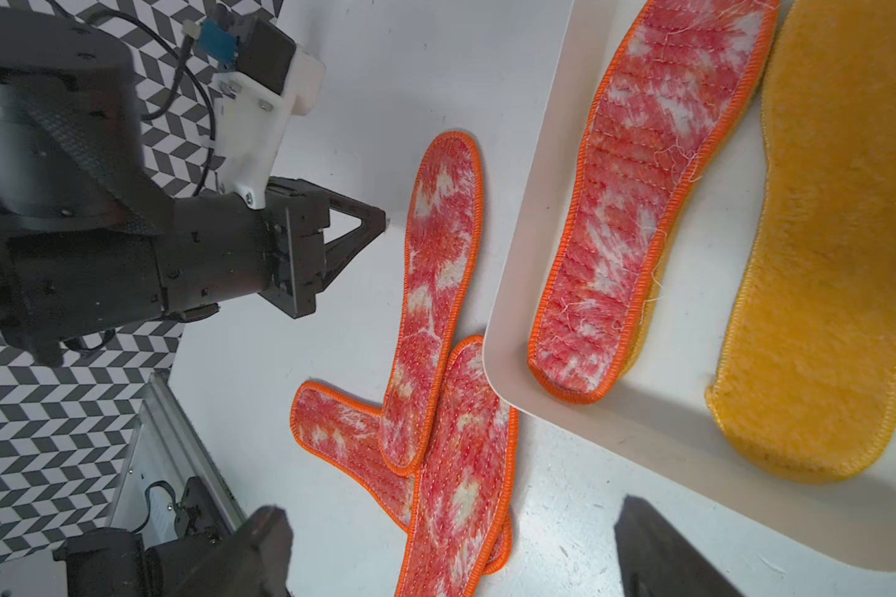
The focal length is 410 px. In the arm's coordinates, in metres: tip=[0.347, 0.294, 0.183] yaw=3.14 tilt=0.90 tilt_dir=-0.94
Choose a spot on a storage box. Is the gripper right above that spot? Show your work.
Storage box: pixel (889, 520)
Where the gripper would land: (591, 445)
Offset right in the image: about 0.103 m
Offset up in the image: about -0.020 m
Image right, in the arm's axes = (cos(yaw), sin(yaw)) = (cos(3.14), sin(3.14)) = (-1.000, 0.002)
Image up, in the arm's axes = (-sin(yaw), cos(yaw)) = (-0.002, -1.000)
Move = offset right * image right + offset up * image up = 0.103 * (-1.000, 0.002) + (-0.020) * (-0.002, -1.000) = (-0.103, 0.020) m
Goal = tip + move = (0.347, 0.294) + (-0.103, 0.020) = (0.244, 0.314) m
Length of the move = sqrt((-0.103)^2 + 0.020^2) = 0.105 m
Lined up (within 0.02 m)? 0.105 >= 0.02, so no
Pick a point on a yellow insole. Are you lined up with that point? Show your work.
Yellow insole: pixel (877, 69)
Where the gripper would land: (591, 445)
Offset right in the image: about 0.125 m
Offset up in the image: about 0.151 m
Image right, in the arm's axes = (cos(yaw), sin(yaw)) = (cos(3.14), sin(3.14)) = (-1.000, 0.002)
Image up, in the arm's axes = (-sin(yaw), cos(yaw)) = (-0.002, -1.000)
Move = offset right * image right + offset up * image up = 0.125 * (-1.000, 0.002) + 0.151 * (-0.002, -1.000) = (-0.125, -0.151) m
Goal = tip + move = (0.347, 0.294) + (-0.125, -0.151) = (0.222, 0.143) m
Length of the move = sqrt((-0.125)^2 + (-0.151)^2) = 0.196 m
Lined up (within 0.02 m)? 0.196 >= 0.02, so no
